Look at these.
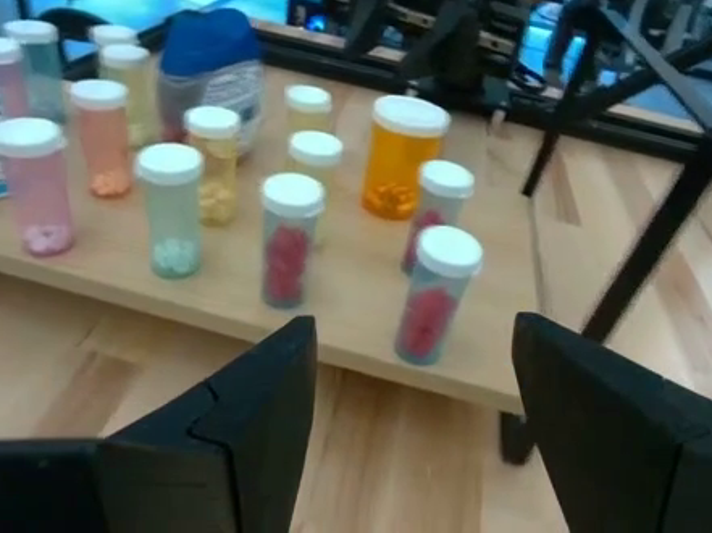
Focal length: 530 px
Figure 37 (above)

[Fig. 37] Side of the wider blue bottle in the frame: left.
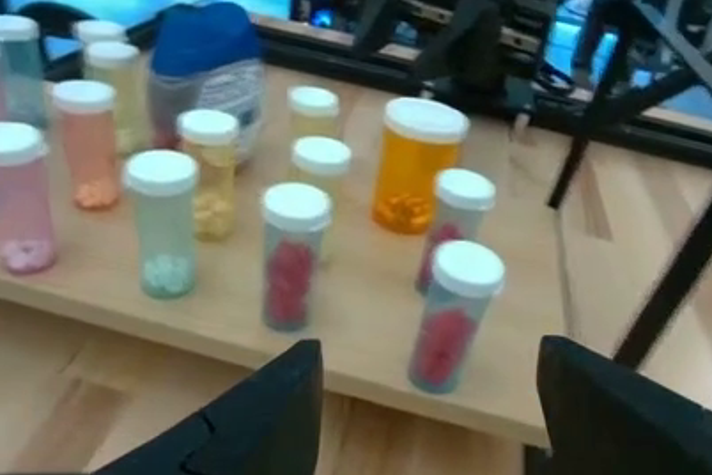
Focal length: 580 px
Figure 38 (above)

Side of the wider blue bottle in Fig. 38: left.
